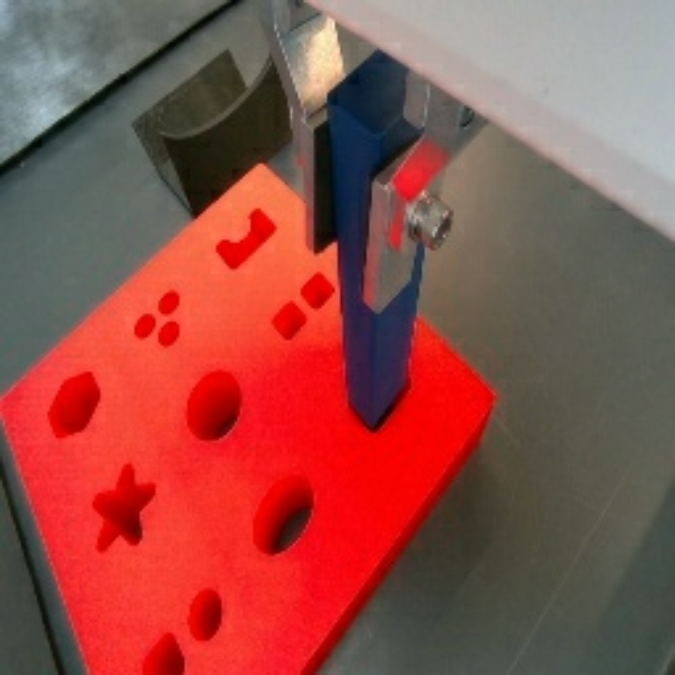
### how far away is the board at pixel (159,504) from the camera in this shot
Roughly is fine.
Estimated at 23 cm.

### Depth reading at point (304,88)? Roughly is fine.
About 12 cm from the camera.

### Give the 3D distance separating point (98,649) and the board at pixel (159,504). Roughly is fine.
About 6 cm, straight-line.

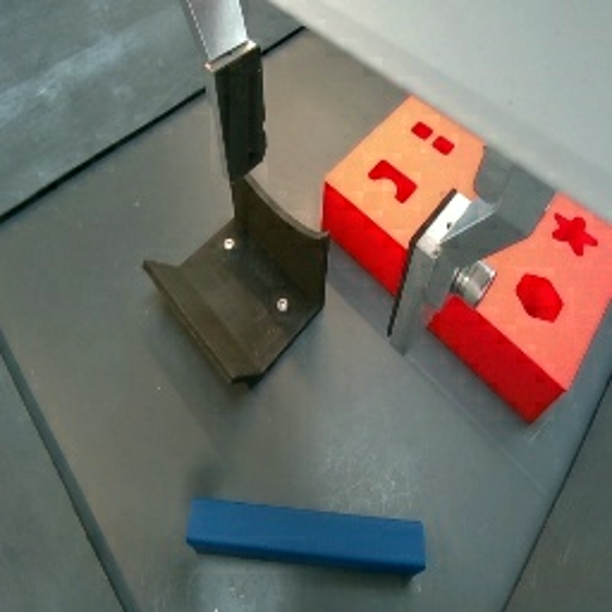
### how far away is the fixture at pixel (240,300) from the camera in this shot
Roughly is fine.
Estimated at 34 cm.

### Depth reading at point (142,393)? Roughly is fine.
About 31 cm from the camera.

### Give the 3D distance separating point (498,94) and the fixture at pixel (240,300). Roughly is fine.
About 29 cm, straight-line.

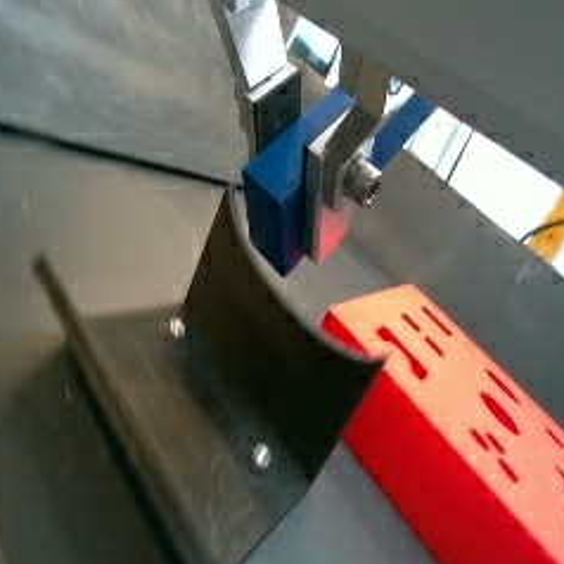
### how far away is the fixture at pixel (221,420) from the camera in this shot
Roughly is fine.
Estimated at 19 cm.

### Depth reading at point (546,453)? Roughly is fine.
About 29 cm from the camera.

### Give the 3D distance separating point (479,74) and the fixture at pixel (221,420). Roughly is fine.
About 17 cm, straight-line.

